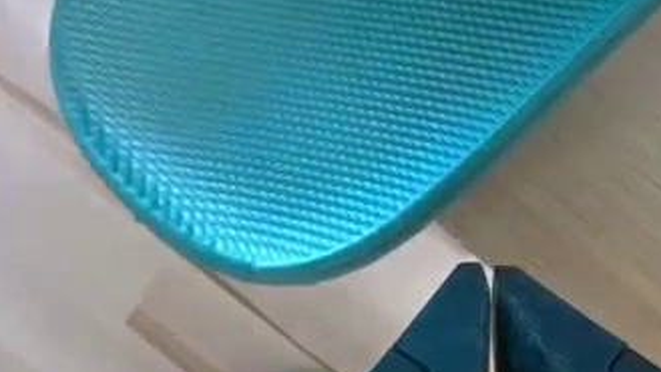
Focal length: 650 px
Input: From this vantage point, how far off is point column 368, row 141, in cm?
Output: Roughly 10.5 centimetres.
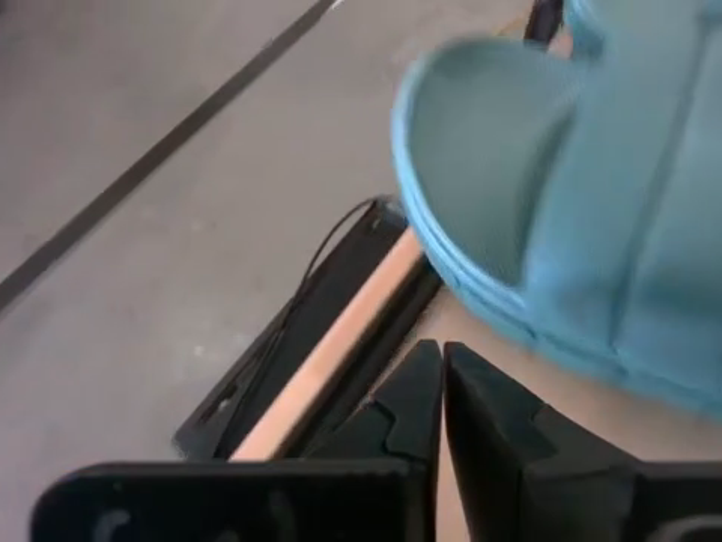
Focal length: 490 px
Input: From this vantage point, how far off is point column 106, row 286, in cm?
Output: Roughly 131.2 centimetres.
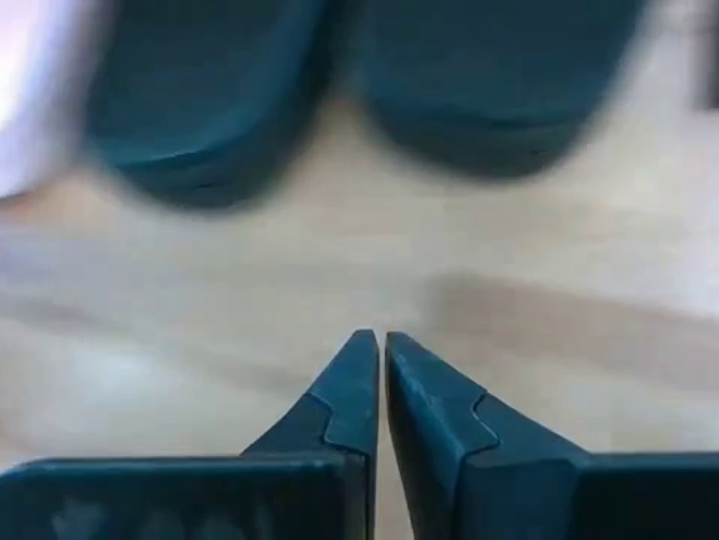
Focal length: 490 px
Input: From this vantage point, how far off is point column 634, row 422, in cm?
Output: Roughly 11.8 centimetres.
